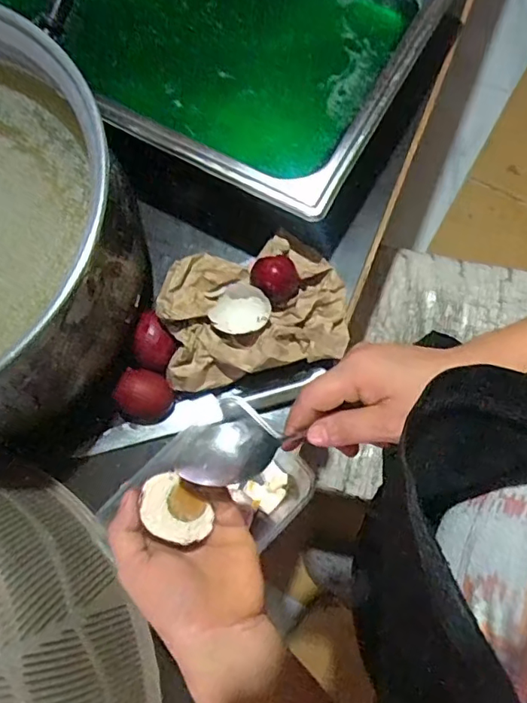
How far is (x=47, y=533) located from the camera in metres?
0.459

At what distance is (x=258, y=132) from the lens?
57.3 cm

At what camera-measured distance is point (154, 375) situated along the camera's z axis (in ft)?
1.699

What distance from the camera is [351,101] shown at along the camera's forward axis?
0.561 metres

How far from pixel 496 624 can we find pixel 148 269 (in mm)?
431

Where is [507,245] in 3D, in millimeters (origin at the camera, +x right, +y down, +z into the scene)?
(638, -276, 1446)

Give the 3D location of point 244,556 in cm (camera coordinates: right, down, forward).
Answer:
(-1.3, 13.5, 36.5)

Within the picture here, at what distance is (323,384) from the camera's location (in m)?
0.363

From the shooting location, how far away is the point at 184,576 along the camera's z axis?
0.350m

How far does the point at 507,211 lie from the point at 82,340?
4.142 feet

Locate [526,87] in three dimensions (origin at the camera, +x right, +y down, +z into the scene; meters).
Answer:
(0.661, -0.663, 1.391)

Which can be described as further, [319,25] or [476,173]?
[476,173]

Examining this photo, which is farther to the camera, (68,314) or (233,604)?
(68,314)

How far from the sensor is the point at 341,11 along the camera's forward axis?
0.602 meters

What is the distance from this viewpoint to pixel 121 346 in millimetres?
518

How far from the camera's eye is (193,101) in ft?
1.898

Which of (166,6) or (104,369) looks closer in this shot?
(104,369)

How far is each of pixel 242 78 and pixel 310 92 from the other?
0.242 ft

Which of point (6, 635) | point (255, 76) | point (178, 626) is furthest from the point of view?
point (255, 76)

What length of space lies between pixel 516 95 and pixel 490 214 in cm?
29.7

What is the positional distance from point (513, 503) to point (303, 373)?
0.947 ft

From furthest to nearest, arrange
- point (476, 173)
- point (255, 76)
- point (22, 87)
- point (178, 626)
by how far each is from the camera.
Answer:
1. point (476, 173)
2. point (255, 76)
3. point (22, 87)
4. point (178, 626)

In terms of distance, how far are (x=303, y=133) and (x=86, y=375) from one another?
1.061 ft
